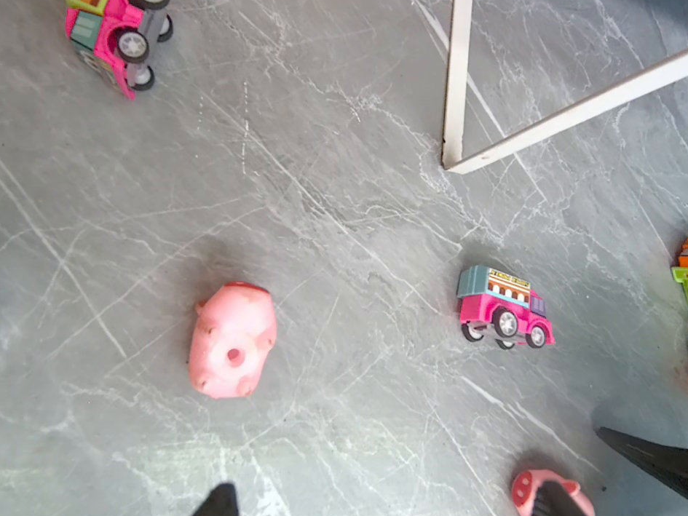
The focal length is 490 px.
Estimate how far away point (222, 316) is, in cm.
19.0
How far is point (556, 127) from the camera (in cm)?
20.0
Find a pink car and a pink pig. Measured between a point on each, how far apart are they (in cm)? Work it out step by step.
Pink car: pixel (501, 305), depth ≈ 24.9 cm
Pink pig: pixel (234, 332), depth ≈ 19.2 cm
Offset in the image plane ≈ 11.8 cm
Depth offset = 24.9 - 19.2 = 5.7 cm
Total distance = √(offset in the image plane² + depth offset²) = √(11.8² + 5.7²) = 13.1 cm
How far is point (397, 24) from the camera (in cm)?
26.7
